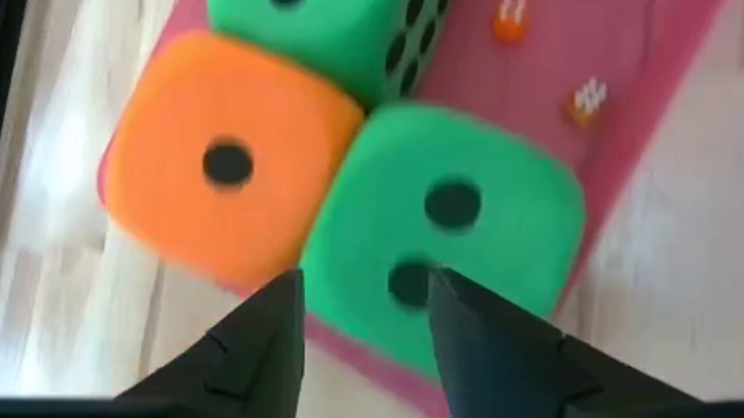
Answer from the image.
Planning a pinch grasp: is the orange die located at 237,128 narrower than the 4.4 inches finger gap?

Yep

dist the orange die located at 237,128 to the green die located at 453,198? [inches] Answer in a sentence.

The distance of the orange die located at 237,128 from the green die located at 453,198 is about 2.9 inches.

